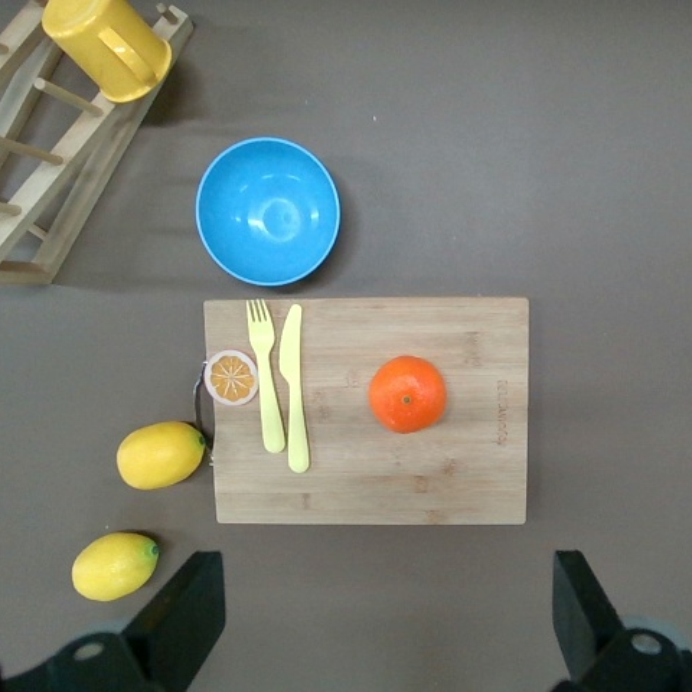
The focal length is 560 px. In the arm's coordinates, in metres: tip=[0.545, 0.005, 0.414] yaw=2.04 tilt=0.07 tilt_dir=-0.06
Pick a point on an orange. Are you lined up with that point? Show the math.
Orange: pixel (407, 388)
Where the gripper would land: (430, 354)
Offset right in the picture: about -0.019 m
Offset up in the picture: about -0.023 m
Picture right, in the arm's axes = (cos(yaw), sin(yaw)) = (cos(2.04), sin(2.04)) = (-0.452, 0.892)
Picture up, in the arm's axes = (-sin(yaw), cos(yaw)) = (-0.892, -0.452)
Move = offset right * picture right + offset up * picture up = -0.019 * (-0.452, 0.892) + (-0.023) * (-0.892, -0.452) = (0.029, -0.007) m
New position = tip + move = (0.545, 0.005) + (0.029, -0.007) = (0.574, -0.002) m
Distance to move = sqrt(0.029^2 + (-0.007)^2) = 0.030 m
Lined up (within 0.02 m)? 0.030 >= 0.02, so no
